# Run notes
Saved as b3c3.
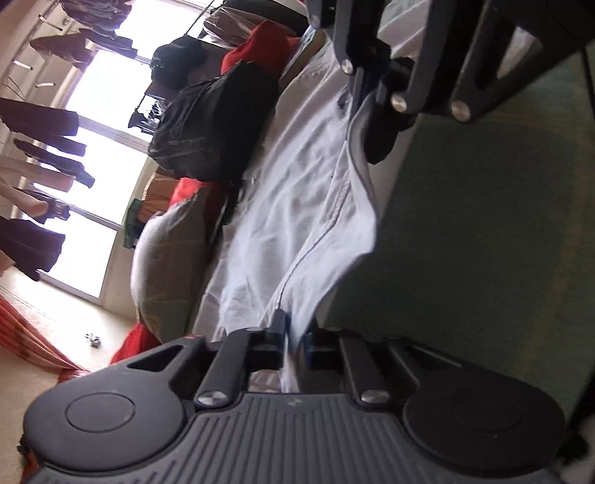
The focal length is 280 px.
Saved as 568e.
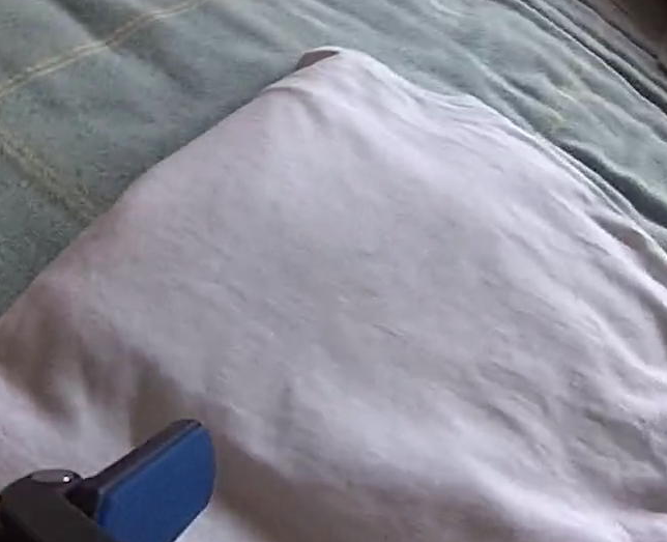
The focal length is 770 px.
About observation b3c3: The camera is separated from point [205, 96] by 609 millimeters.
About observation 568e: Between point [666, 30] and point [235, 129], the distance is 470 millimeters.
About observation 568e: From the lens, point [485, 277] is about 252 millimeters away.
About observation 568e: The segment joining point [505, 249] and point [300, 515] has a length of 127 millimeters.
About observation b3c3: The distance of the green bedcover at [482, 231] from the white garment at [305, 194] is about 186 millimeters.
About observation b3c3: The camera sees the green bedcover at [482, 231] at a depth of 98 millimeters.
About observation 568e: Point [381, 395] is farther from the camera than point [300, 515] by 29 millimeters.
